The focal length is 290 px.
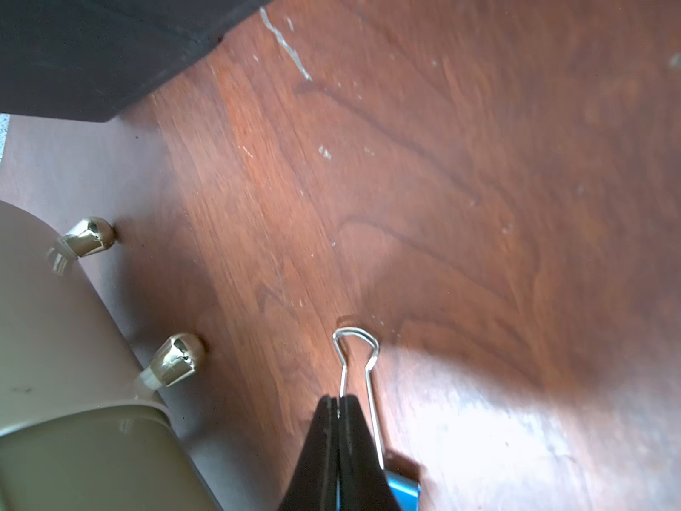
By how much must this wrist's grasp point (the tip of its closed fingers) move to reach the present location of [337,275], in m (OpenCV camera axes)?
(-0.002, -0.042, 0.018)

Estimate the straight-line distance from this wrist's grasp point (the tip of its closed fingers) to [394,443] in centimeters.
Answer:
3.4

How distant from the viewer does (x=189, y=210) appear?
0.528ft

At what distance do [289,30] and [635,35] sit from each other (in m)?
0.097

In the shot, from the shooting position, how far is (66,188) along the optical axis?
0.259 m

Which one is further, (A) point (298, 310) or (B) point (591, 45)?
(A) point (298, 310)

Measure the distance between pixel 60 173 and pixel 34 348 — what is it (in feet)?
0.684

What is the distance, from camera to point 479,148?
78mm

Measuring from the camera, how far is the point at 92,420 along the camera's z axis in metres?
0.127

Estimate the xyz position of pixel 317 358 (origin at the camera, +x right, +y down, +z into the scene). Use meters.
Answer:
(-0.010, 0.042, 0.128)

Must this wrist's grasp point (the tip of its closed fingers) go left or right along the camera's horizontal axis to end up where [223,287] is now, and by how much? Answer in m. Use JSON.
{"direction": "left", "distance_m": 0.065}

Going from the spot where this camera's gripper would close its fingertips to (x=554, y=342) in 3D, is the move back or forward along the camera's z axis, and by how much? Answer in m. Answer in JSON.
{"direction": "back", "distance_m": 0.018}

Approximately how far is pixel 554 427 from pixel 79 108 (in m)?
0.255

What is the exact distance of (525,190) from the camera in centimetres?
7.5

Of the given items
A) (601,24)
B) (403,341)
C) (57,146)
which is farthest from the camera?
(57,146)

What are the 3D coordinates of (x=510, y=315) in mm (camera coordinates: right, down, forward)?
(49, 16, 83)

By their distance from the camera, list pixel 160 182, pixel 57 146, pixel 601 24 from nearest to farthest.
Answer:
pixel 601 24
pixel 160 182
pixel 57 146

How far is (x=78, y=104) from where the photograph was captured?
0.513ft

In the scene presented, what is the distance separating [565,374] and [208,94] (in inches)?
6.63

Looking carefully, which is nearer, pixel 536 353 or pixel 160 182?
pixel 536 353

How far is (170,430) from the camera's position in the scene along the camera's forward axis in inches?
6.26

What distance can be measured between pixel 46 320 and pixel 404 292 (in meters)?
0.173

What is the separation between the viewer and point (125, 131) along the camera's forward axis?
183 millimetres

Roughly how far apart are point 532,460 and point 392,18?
13.0 centimetres

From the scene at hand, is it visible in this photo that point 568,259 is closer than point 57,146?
Yes

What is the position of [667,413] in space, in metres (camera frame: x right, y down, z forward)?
(0.078, 0.035, 0.069)

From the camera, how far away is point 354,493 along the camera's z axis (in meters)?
0.063
